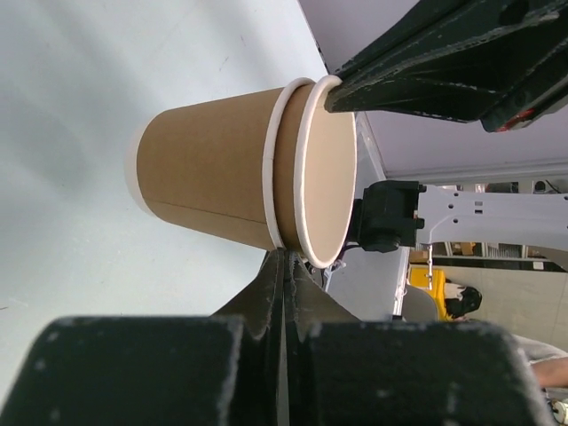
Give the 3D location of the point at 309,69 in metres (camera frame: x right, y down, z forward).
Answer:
(0.033, -0.219, 0.519)

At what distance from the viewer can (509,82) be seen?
0.503 ft

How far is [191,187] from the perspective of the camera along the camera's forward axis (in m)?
0.155

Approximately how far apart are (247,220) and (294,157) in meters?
0.035

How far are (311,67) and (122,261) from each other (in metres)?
0.409

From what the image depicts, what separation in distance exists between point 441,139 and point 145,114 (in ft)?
2.074

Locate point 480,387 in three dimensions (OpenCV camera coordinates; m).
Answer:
(0.017, 0.015, 0.030)

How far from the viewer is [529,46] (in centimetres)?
14.0

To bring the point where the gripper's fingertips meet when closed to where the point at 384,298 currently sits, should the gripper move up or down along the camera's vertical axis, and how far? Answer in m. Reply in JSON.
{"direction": "down", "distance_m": 0.177}

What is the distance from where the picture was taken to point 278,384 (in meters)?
0.072

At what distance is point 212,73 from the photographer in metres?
0.342

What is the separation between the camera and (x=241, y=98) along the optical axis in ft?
0.514

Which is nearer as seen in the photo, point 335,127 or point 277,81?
point 335,127

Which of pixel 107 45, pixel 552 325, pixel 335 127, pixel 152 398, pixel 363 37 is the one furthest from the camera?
pixel 552 325

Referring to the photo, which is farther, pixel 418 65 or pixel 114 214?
pixel 114 214

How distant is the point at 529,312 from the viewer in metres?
3.975

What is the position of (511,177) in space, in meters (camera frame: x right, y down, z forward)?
(0.473, -0.081, 0.724)

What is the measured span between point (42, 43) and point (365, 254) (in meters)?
0.606

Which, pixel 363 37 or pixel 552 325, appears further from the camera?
pixel 552 325

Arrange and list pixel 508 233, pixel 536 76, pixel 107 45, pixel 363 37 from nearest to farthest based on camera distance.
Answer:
pixel 536 76 < pixel 107 45 < pixel 508 233 < pixel 363 37

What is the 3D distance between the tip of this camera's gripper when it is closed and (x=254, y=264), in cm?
25.0

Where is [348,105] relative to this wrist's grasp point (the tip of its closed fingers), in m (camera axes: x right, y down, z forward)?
(0.031, -0.071, 0.017)

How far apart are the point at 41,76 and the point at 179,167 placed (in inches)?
5.26

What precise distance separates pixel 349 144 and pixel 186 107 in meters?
0.089

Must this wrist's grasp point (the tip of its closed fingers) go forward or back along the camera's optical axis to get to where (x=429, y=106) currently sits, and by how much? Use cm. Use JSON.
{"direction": "forward", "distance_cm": 2.3}

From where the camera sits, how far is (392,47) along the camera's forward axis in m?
0.148

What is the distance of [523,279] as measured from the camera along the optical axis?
3.974 m
